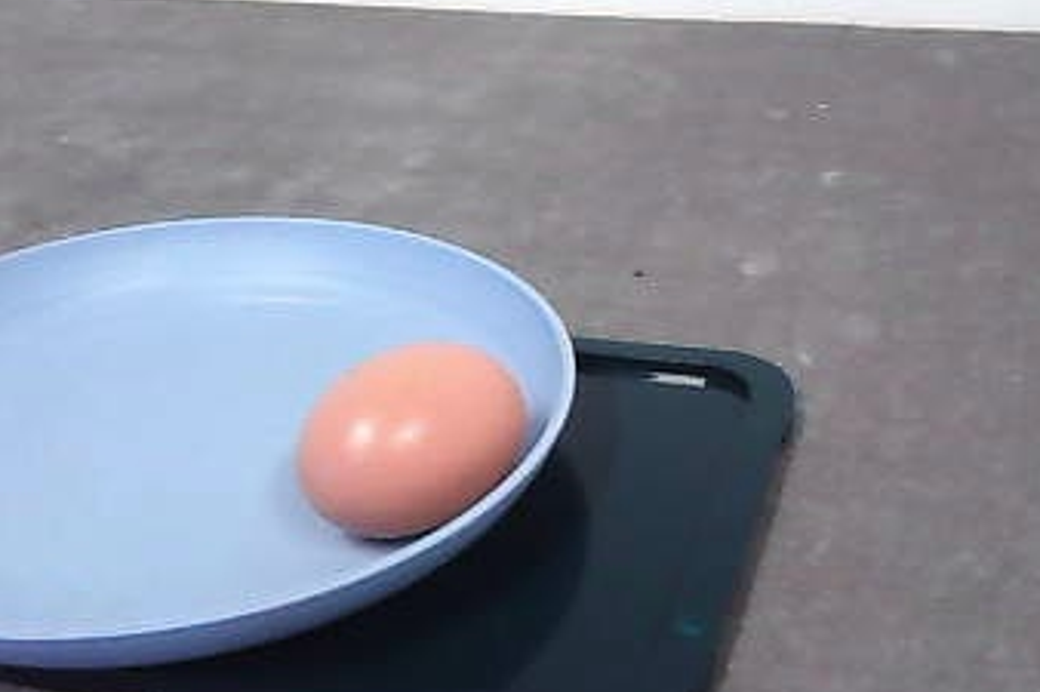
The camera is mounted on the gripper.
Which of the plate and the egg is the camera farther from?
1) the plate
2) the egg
1) the plate
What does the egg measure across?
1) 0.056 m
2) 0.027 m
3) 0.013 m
1) 0.056 m
